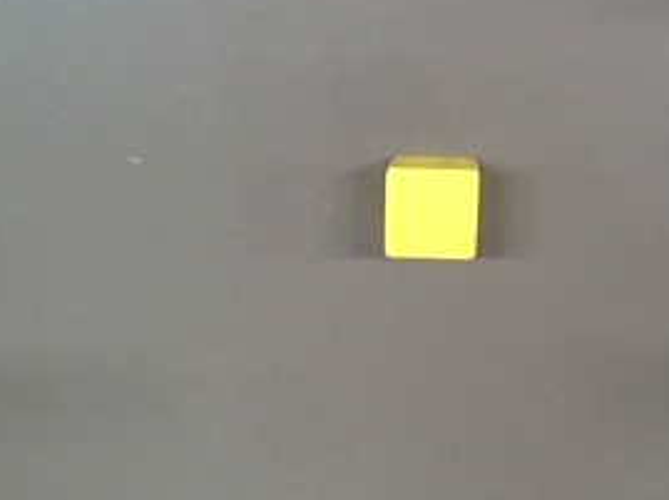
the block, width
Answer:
about 5.4 centimeters
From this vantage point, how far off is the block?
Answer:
about 51.3 centimeters
